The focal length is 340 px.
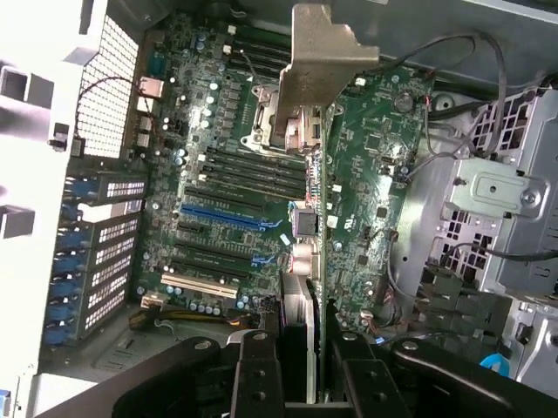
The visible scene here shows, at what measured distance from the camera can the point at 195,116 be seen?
1.231 feet

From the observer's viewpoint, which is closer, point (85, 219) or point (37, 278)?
point (37, 278)

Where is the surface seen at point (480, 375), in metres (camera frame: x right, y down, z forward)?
(0.052, 0.042, 0.087)

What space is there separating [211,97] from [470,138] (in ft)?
0.974

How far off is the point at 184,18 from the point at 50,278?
291 millimetres

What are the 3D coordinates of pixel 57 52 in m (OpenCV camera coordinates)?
(-0.250, -0.183, 0.386)

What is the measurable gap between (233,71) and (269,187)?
13.2cm

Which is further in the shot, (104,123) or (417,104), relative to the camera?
(417,104)

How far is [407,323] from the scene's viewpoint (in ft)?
1.293

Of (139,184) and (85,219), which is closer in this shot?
(85,219)

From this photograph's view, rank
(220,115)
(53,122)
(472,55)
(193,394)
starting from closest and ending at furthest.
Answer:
(193,394), (53,122), (472,55), (220,115)

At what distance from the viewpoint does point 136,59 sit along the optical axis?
33.3 cm

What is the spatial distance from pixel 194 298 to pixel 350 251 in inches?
7.37

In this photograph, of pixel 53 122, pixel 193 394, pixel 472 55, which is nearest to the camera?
pixel 193 394

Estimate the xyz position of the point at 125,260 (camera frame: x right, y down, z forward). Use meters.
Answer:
(-0.163, 0.051, 0.366)

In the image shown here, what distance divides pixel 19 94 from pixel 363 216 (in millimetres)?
392

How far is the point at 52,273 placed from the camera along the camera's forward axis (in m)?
0.263

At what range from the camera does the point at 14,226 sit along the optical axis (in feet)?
1.229

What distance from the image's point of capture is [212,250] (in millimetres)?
390

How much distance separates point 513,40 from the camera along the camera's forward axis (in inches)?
11.08

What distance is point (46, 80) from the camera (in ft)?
1.206

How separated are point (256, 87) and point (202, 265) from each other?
0.207 m

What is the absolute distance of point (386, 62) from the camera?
1.201ft
